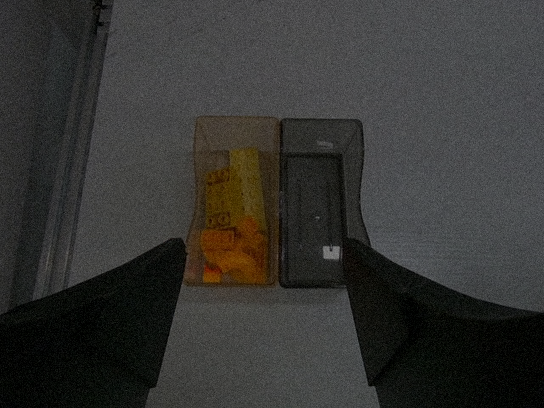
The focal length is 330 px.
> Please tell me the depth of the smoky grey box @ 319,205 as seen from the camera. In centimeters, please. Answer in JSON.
{"answer_cm": 36.3}
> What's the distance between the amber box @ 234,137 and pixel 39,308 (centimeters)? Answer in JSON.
{"answer_cm": 29.2}
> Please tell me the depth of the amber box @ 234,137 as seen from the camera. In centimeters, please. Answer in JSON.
{"answer_cm": 34.9}
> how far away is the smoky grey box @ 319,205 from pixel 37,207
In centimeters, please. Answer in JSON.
{"answer_cm": 35.4}
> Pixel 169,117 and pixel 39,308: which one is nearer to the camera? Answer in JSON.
{"answer": "pixel 39,308"}
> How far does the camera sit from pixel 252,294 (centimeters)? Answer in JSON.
{"answer_cm": 33.5}
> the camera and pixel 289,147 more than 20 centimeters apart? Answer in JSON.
{"answer": true}
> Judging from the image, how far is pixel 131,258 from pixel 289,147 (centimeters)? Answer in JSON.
{"answer_cm": 20.6}
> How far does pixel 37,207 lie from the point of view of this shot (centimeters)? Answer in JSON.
{"answer_cm": 41.8}
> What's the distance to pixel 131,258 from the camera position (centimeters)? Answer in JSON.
{"answer_cm": 34.4}
